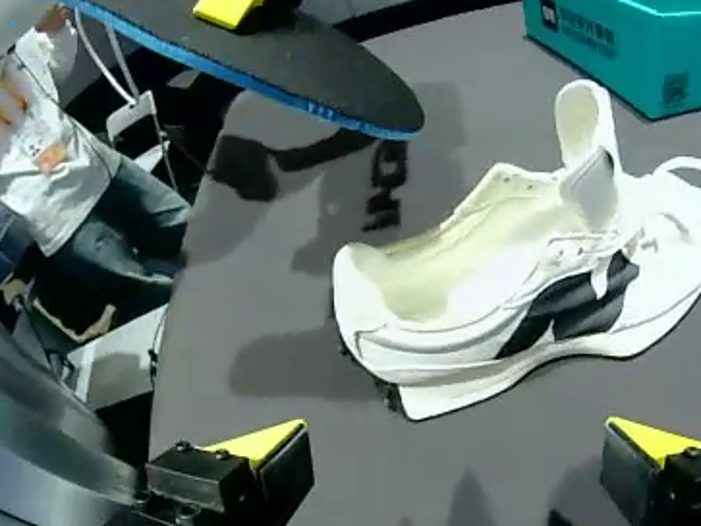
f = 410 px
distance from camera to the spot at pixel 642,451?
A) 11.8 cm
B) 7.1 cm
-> B)
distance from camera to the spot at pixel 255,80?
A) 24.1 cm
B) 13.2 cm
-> B)
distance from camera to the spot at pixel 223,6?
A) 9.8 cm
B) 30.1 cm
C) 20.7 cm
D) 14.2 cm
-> D)
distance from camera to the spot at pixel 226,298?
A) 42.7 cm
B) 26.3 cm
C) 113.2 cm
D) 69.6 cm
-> A)
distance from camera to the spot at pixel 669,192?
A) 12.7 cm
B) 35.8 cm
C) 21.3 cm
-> C)
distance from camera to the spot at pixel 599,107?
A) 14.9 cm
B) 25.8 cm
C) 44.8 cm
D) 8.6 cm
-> A)
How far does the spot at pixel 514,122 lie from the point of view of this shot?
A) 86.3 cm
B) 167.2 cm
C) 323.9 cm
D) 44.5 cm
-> D)
